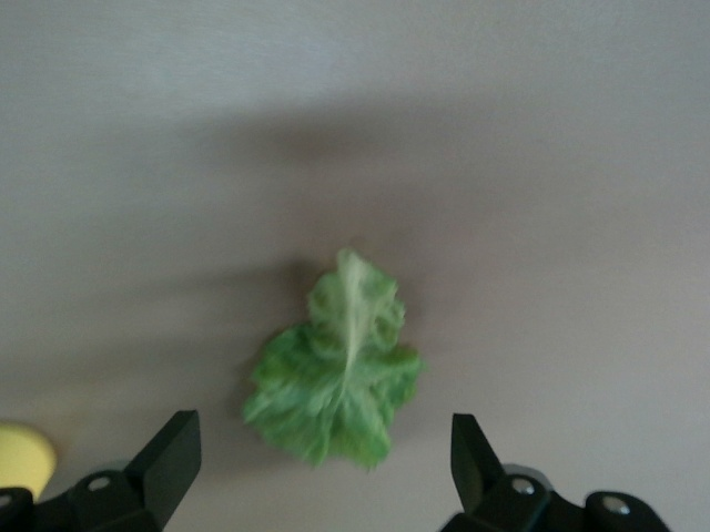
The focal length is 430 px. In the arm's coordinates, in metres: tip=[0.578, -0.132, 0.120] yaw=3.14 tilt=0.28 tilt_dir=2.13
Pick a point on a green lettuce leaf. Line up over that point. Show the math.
Green lettuce leaf: at (334, 377)
Spot straight below the gripper: (310, 298)
Gap right in the image ≈ 0.012 m
Gap up in the image ≈ -0.053 m
Image right, in the arm's axes = (cos(yaw), sin(yaw)) = (cos(3.14), sin(3.14)) = (-1.000, 0.002)
Image up, in the arm's axes = (-sin(yaw), cos(yaw)) = (-0.002, -1.000)
Move = gap right × image right + gap up × image up = 0.012 × (-1.000, 0.002) + (-0.053) × (-0.002, -1.000) = (-0.012, 0.053) m
Goal = tip + move = (0.578, -0.132) + (-0.012, 0.053) = (0.566, -0.079) m
Distance to move = √((-0.012)² + 0.053²) = 0.054 m
Lined up before the move (within 0.02 m)? 0.054 ≥ 0.02, so no
